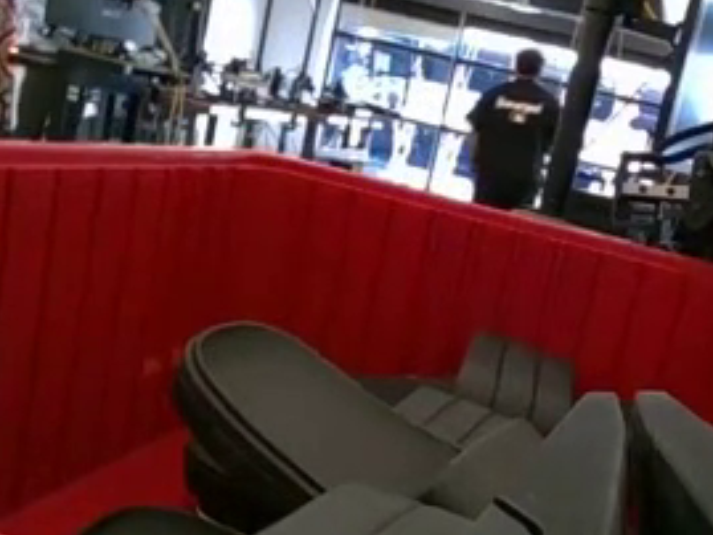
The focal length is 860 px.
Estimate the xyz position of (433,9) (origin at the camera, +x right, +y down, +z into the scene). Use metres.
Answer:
(0.547, -1.784, 5.952)

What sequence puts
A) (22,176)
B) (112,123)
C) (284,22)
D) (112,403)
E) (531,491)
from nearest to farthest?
1. (531,491)
2. (22,176)
3. (112,403)
4. (112,123)
5. (284,22)

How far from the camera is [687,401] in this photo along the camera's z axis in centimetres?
54.3

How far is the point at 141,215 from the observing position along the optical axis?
0.532 m

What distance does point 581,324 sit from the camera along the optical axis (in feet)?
1.861

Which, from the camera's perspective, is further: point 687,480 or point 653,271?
point 653,271

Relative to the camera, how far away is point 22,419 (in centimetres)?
47.2

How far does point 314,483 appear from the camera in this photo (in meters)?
0.331

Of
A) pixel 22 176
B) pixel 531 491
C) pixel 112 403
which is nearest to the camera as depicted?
pixel 531 491

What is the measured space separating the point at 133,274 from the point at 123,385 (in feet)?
0.219

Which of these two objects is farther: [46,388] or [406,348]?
[406,348]

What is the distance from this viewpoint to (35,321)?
1.538 ft

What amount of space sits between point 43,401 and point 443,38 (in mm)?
5693

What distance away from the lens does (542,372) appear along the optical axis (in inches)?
21.68

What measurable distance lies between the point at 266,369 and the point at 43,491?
17.2cm

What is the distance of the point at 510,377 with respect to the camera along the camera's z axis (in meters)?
0.537

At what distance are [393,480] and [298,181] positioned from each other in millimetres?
330

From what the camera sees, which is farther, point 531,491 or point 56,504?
point 56,504

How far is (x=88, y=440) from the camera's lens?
0.522m

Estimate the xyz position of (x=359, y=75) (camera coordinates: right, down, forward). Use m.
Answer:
(0.046, -1.307, 5.971)

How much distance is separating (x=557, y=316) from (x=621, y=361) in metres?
0.053

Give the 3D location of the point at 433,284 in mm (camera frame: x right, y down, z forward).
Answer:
(56, 12, 606)
